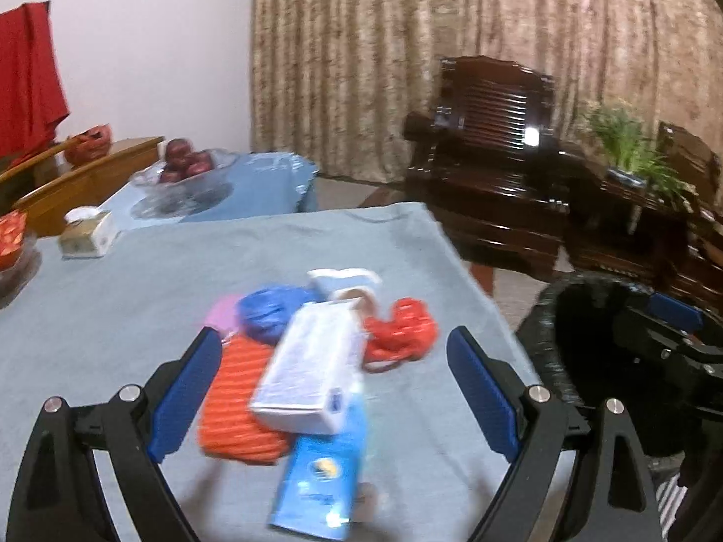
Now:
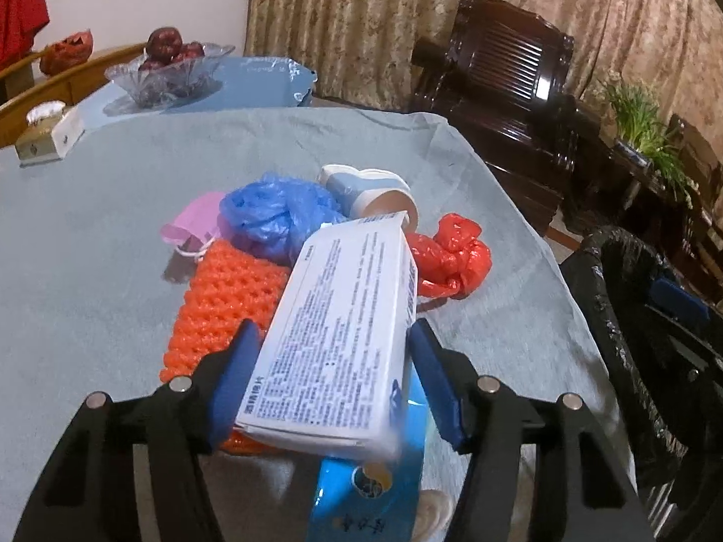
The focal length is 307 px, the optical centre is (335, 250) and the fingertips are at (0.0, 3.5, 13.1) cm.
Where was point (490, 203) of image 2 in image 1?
[448, 280]
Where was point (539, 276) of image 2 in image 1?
[485, 335]
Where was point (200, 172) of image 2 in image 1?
[219, 275]
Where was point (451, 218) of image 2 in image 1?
[401, 302]
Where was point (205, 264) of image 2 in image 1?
[229, 349]
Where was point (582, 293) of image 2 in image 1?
[528, 341]
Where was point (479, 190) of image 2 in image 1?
[439, 270]
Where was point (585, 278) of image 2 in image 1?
[531, 329]
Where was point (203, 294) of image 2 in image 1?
[227, 366]
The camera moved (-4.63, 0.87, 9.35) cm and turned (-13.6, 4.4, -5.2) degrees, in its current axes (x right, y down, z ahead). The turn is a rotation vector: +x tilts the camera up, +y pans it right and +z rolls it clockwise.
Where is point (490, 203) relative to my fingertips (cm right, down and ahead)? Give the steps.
In image 1: (448, 280)
Lens distortion: too large to triangulate
Estimated depth: about 28.8 cm
Right of the camera: about 16.1 cm
Down from the camera: about -4.9 cm
From the fingertips = (right, down, depth) - fingertips = (16.1, -4.9, 28.8) - (0.0, 3.5, 13.1) = (16.1, -8.4, 15.7) cm
If I closed now, would that point be between the fingertips? no
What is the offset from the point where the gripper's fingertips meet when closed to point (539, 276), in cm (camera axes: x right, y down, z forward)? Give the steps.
In image 1: (485, 335)
Lens distortion: too large to triangulate
Estimated depth: about 22.5 cm
Right of the camera: about 17.8 cm
Down from the camera: about 2.3 cm
From the fingertips = (right, down, depth) - fingertips = (17.8, 2.3, 22.5) - (0.0, 3.5, 13.1) = (17.8, -1.2, 9.4) cm
If I closed now, would that point be between the fingertips? no
